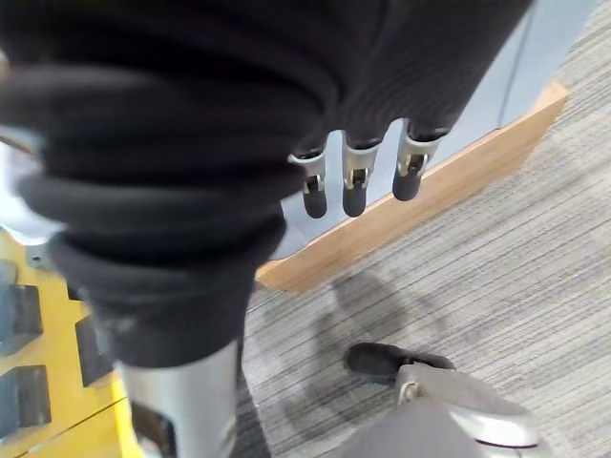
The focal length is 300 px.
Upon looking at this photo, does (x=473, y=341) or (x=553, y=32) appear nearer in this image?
(x=553, y=32)

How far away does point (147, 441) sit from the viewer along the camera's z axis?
2.87 inches

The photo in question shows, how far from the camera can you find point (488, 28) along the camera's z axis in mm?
70

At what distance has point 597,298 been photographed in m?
0.483

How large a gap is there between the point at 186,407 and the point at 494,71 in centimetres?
38.5

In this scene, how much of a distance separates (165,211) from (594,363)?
671 millimetres

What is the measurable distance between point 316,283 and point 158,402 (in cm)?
54.0

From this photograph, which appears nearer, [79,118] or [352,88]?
[79,118]

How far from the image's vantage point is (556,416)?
46.0cm

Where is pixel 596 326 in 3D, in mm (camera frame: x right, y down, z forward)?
(485, 131, 475)

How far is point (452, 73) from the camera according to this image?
0.084 m

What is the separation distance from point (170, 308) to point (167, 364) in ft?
0.045

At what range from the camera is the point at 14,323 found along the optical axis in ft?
1.640

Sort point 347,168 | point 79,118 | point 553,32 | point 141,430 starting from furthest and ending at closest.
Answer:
point 553,32, point 347,168, point 141,430, point 79,118

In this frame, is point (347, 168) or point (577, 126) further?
point (577, 126)

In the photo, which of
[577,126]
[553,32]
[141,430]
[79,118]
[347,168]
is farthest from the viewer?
[577,126]

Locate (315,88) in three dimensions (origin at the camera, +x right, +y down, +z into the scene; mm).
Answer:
(5, -33, 64)

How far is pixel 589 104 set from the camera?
54.9 cm

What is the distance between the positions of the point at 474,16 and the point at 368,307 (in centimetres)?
53.8

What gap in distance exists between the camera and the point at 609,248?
19.29 inches

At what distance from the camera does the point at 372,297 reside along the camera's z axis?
56.9cm

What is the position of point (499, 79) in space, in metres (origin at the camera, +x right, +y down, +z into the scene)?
(0.218, -0.173, 0.315)

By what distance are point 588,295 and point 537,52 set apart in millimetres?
409
